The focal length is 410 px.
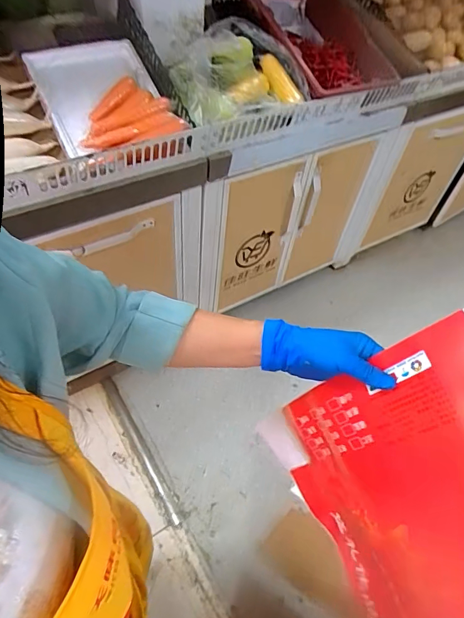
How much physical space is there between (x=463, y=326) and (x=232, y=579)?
1168 millimetres

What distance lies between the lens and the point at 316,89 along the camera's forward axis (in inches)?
43.95

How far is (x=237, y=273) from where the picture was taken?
157.3 cm

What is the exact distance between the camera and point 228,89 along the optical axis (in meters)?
1.029

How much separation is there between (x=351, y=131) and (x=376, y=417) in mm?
1168

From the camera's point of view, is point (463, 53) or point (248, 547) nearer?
point (248, 547)

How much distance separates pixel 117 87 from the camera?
1040mm

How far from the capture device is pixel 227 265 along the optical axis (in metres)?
1.512

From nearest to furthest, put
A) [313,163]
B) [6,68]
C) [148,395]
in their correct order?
1. [6,68]
2. [313,163]
3. [148,395]

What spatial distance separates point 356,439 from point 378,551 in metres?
0.167

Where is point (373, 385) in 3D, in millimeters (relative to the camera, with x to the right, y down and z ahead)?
(140, 76, 409)

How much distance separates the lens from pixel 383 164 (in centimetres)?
157.0

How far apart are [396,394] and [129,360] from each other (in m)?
0.285

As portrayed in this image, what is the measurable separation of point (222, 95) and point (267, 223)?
1.684 feet

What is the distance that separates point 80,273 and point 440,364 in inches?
13.64

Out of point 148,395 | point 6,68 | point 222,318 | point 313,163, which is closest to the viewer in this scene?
point 222,318

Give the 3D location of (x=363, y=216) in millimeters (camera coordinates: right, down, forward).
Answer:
(554, -392, 1743)

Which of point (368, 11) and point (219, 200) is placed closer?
point (219, 200)

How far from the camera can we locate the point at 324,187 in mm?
1473

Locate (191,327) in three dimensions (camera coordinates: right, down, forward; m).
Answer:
(-0.044, 0.020, 0.447)

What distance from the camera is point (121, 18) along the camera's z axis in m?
1.172

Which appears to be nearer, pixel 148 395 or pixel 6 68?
pixel 6 68

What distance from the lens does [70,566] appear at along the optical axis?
273mm
